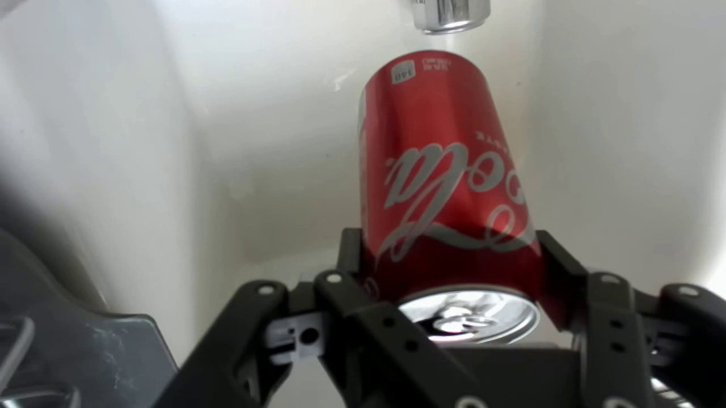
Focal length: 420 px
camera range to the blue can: no blue can visible
the red can @ (434, 170) ↔ the spot at pixel (582, 317) distance: 64 millimeters
